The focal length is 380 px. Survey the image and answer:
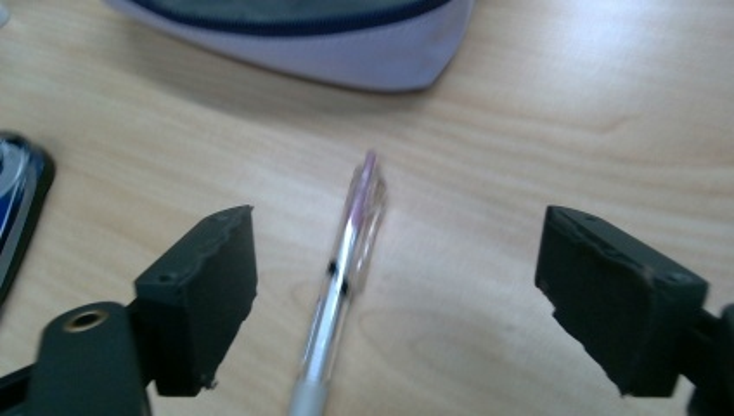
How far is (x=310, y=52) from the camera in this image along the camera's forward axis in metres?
0.159

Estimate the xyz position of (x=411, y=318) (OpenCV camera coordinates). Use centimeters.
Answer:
(1.7, 4.1, 14.1)

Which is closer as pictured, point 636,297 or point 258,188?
point 636,297

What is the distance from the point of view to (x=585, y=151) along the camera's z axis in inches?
6.40

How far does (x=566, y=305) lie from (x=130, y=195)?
0.189 meters

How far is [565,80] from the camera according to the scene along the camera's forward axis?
0.180 metres

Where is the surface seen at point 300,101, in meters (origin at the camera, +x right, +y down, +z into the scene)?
(-0.034, -0.056, 0.194)

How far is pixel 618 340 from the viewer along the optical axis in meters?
0.070

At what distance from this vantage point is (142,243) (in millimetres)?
169

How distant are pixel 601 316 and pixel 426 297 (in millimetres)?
74

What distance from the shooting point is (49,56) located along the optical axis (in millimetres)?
237

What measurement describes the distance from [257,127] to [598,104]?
0.536 feet

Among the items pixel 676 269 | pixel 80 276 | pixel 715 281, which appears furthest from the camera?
pixel 80 276

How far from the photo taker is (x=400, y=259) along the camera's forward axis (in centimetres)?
15.1

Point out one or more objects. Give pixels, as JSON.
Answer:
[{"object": "clear pen", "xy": [347, 267]}]

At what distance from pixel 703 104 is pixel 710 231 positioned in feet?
0.205

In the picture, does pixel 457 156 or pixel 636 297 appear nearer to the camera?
pixel 636 297

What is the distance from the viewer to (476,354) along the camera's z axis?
0.435ft
